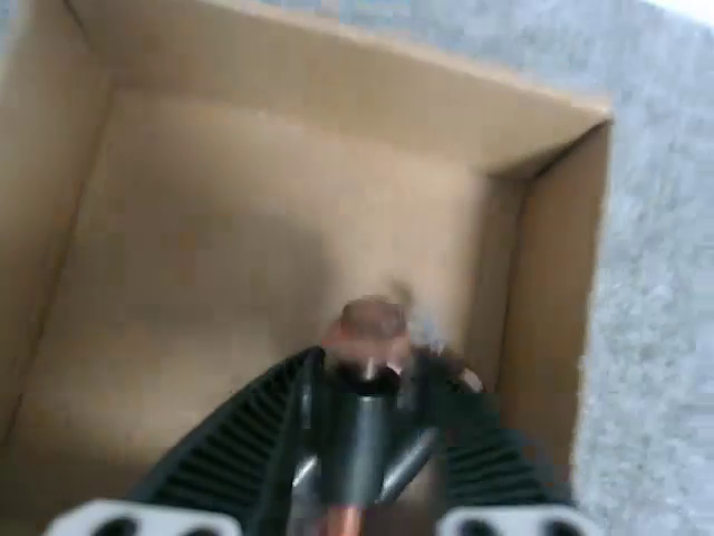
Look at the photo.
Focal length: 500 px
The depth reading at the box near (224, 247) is 6.9 inches.
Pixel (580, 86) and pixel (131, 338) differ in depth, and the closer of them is pixel (131, 338).
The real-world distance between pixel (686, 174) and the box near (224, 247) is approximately 7.3 inches.
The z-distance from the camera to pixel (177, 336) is 6.6 inches.
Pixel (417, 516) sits 6.6 inches from the camera.
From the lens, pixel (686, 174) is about 8.2 inches away.
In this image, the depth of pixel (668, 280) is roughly 7.8 inches.
